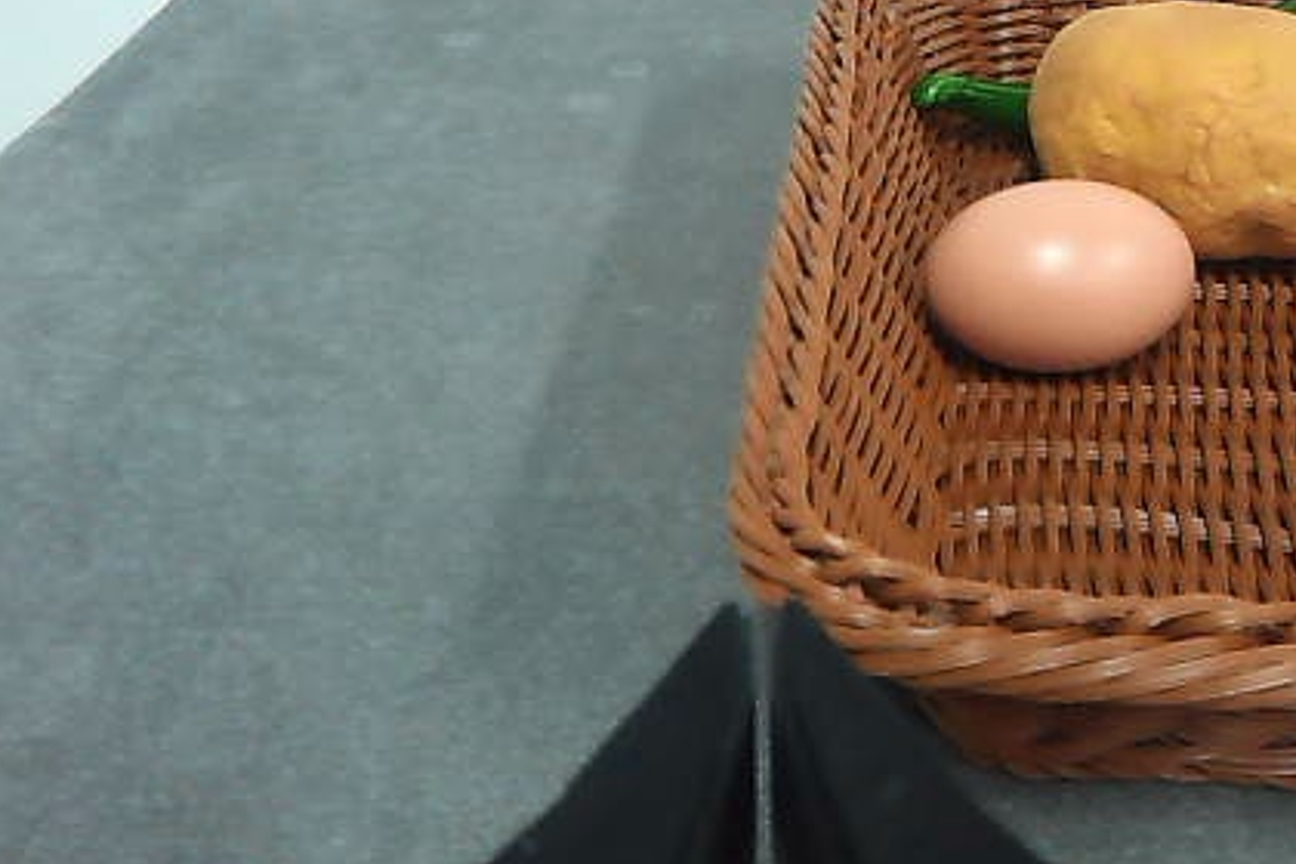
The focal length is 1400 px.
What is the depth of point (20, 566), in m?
0.301
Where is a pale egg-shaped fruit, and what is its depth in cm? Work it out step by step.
Pixel: (1053, 276)
Opposite edges: (927, 276), (1192, 276)
Size in pixels = 1192 - 927 = 265 px
Real size ≈ 5.8 cm
Distance from the camera = focal length × real size / size in pixels = 1400 × 5.8 / 265 = 30.6 cm
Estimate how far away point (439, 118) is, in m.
0.475
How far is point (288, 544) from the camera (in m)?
0.302
